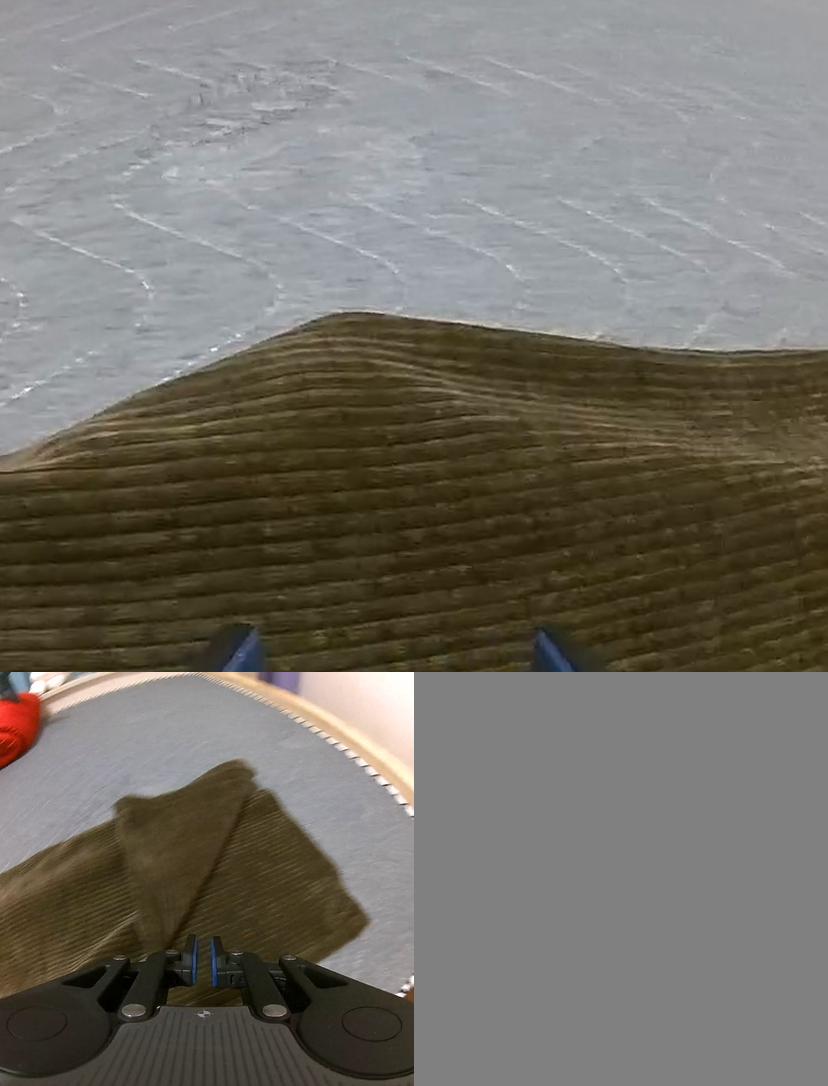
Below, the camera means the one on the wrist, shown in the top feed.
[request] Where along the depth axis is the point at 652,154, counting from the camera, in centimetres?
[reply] Estimated at 51.1 centimetres.
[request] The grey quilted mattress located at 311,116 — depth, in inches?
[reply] 18.9 inches or so.
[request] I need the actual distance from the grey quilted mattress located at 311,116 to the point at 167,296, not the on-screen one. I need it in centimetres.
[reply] Roughly 16.4 centimetres.
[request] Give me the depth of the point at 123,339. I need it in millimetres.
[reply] Maybe 341 millimetres.
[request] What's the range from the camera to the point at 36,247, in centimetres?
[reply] Estimated at 37.4 centimetres.
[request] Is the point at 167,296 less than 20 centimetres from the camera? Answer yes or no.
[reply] no
